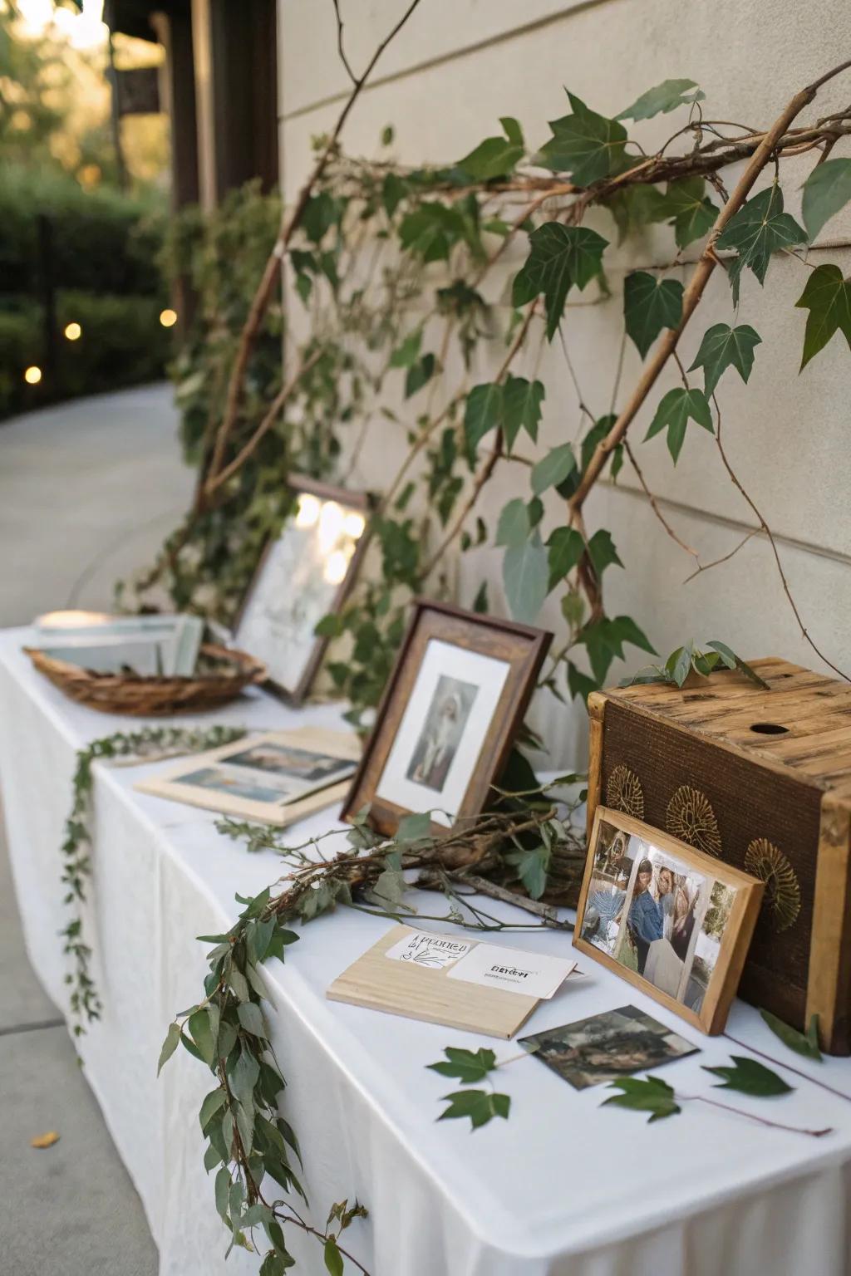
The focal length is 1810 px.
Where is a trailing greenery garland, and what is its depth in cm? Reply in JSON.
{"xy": [82, 838], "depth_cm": 238.8}
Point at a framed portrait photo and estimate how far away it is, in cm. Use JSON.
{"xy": [445, 716], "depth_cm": 211.1}
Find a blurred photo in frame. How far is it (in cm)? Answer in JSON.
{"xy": [302, 583], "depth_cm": 278.2}
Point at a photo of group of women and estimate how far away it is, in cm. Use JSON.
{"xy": [656, 915], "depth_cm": 174.7}
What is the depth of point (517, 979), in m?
1.773
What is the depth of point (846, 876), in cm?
161.8
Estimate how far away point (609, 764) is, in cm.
183.8
